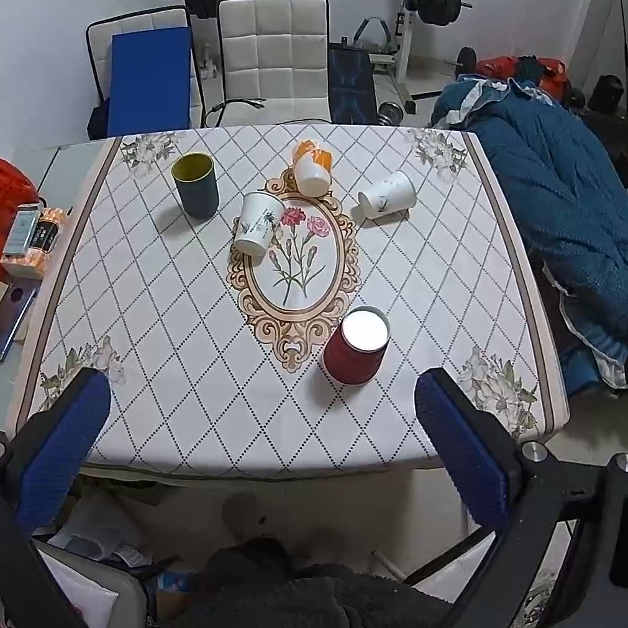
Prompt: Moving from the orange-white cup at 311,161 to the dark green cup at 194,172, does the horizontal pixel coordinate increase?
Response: no

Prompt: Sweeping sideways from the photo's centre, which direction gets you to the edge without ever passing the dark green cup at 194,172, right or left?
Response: right

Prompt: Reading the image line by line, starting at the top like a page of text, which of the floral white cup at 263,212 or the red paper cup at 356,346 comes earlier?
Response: the floral white cup

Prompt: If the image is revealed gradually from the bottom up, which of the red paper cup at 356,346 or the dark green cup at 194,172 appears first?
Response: the red paper cup

